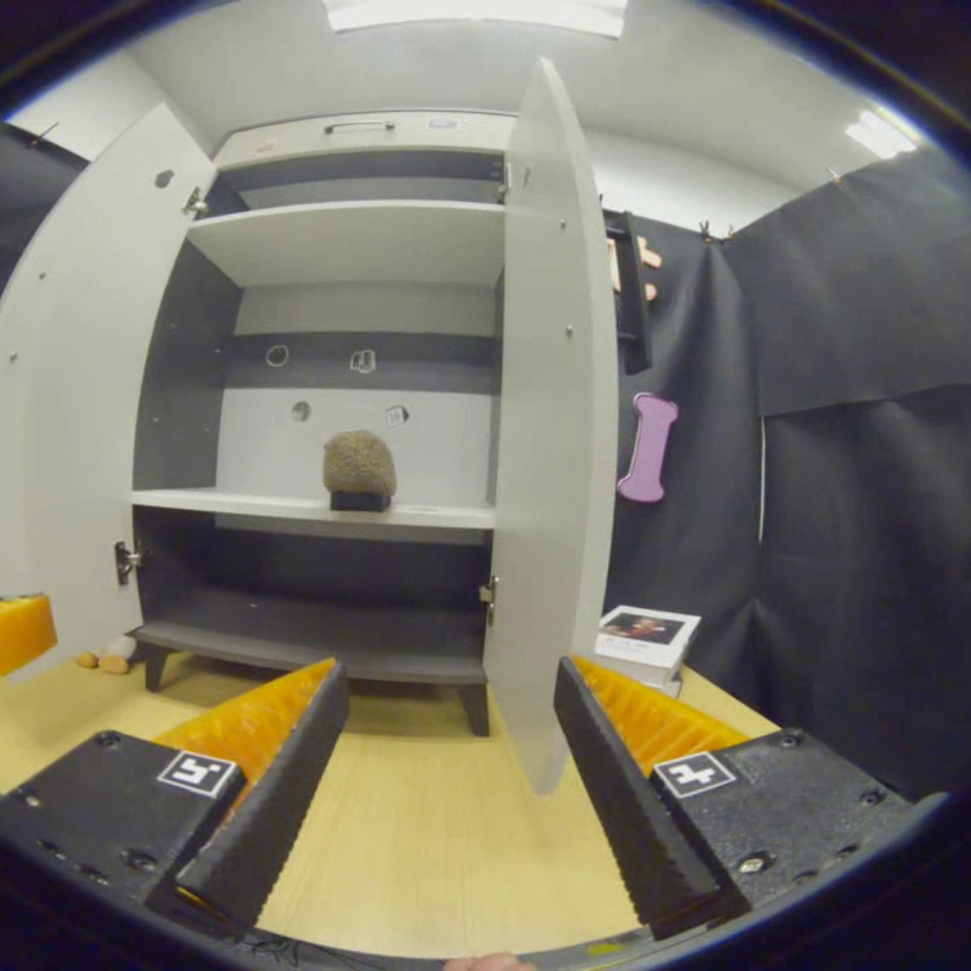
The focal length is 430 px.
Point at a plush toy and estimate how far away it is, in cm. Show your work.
Location: (359, 474)
Opposite edges: (324, 470), (394, 470)
Size in the image = 394 - 324 = 70 px
True size ≈ 7.0 cm
Distance from the camera = focal length · true size / size in the image = 430 · 7.0 / 70 = 43.0 cm
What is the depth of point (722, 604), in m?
0.983
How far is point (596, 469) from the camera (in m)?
0.205
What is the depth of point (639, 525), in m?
1.000
